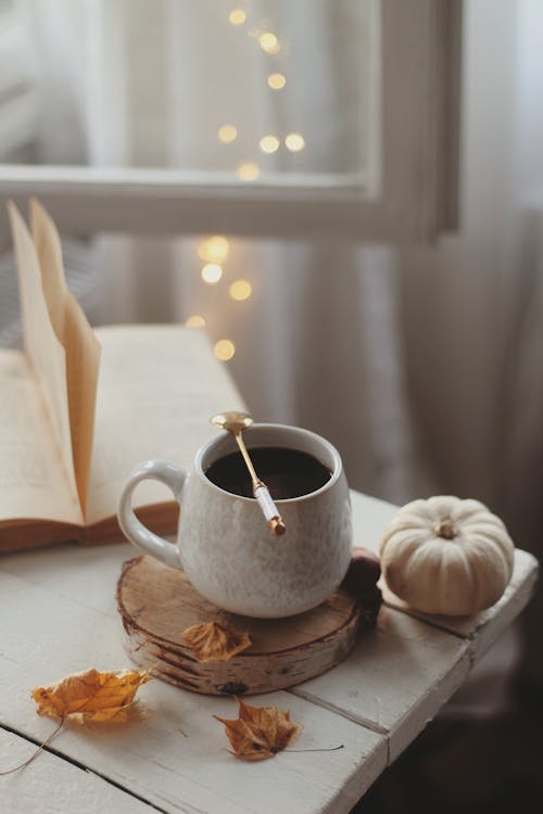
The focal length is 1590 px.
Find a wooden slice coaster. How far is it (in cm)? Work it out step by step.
Position in the image: (250, 669)
Endpoints: (122, 619), (350, 647)
Size in the image = sqrt((350 - 122)^2 + (647 - 619)^2) = 230 px
Physical size ≈ 13.2 cm
Depth = focal length * physical size / size in the image = 1590 * 13.2 / 230 = 91.3 cm
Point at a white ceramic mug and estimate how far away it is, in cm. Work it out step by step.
Position in the image: (244, 533)
Endpoints: (121, 505), (349, 548)
Size in the image = sqrt((349 - 121)^2 + (548 - 505)^2) = 232 px
Physical size ≈ 13.0 cm
Depth = focal length * physical size / size in the image = 1590 * 13.0 / 232 = 89.1 cm
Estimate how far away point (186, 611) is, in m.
0.933
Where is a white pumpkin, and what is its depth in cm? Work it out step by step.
Position in the image: (446, 556)
Endpoints: (380, 544), (512, 567)
Size in the image = sqrt((512 - 380)^2 + (567 - 544)^2) = 134 px
Physical size ≈ 7.9 cm
Depth = focal length * physical size / size in the image = 1590 * 7.9 / 134 = 93.7 cm
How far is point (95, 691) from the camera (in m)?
0.884
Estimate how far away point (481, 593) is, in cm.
93.9
